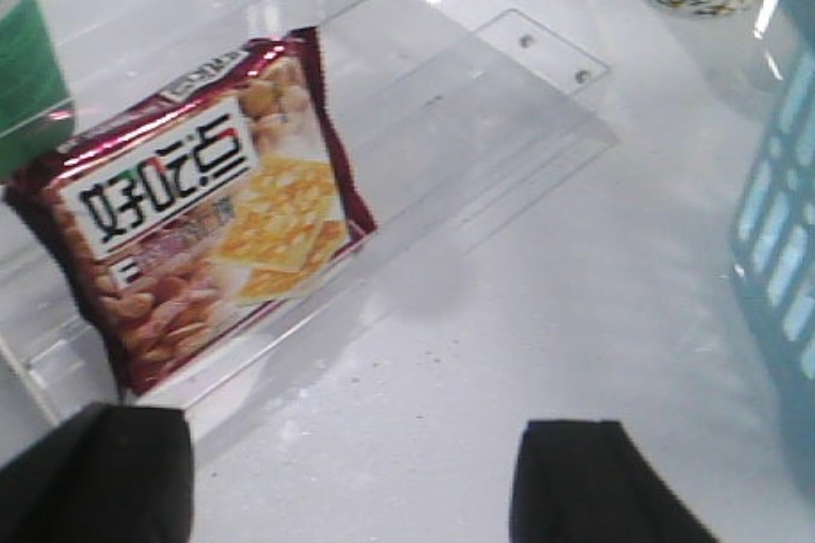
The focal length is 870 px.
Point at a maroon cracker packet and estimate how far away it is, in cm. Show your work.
Position in the image: (200, 210)
Opposite edges: (72, 287), (332, 126)
Size in pixels = √((332 − 72)² + (287 − 126)²) = 306 px
Actual size ≈ 13.6 cm
Distance = focal length × actual size ÷ size in pixels = 870 × 13.6 ÷ 306 = 38.7 cm
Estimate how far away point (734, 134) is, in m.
0.504
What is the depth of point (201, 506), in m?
0.380
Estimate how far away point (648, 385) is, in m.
0.411
